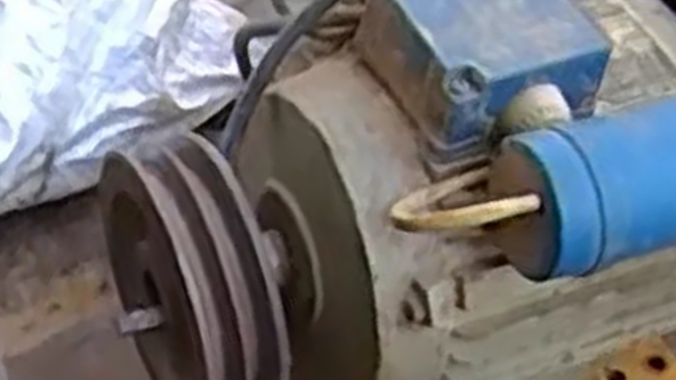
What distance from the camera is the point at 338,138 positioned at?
0.492m

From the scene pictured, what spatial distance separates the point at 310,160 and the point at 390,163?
40 millimetres

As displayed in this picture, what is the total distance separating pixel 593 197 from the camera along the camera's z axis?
0.442m

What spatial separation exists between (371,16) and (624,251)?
0.466 ft

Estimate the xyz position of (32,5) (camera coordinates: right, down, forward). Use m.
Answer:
(-0.155, -0.094, 0.628)

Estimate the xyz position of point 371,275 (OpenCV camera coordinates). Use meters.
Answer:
(0.013, 0.033, 0.479)

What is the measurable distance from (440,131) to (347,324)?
0.092 meters

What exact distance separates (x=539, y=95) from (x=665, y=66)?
0.090m

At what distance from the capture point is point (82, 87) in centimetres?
64.5

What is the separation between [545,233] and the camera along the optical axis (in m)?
0.447

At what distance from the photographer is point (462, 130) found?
1.565 feet

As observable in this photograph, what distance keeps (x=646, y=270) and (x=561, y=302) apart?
43mm

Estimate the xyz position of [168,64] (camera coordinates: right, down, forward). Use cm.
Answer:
(-9.5, -7.0, 69.2)

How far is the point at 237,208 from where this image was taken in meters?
0.492

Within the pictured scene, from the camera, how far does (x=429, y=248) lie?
1.589 ft

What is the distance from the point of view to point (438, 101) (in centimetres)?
47.5

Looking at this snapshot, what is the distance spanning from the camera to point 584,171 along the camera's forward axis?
0.442 metres

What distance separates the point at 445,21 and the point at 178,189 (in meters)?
0.125
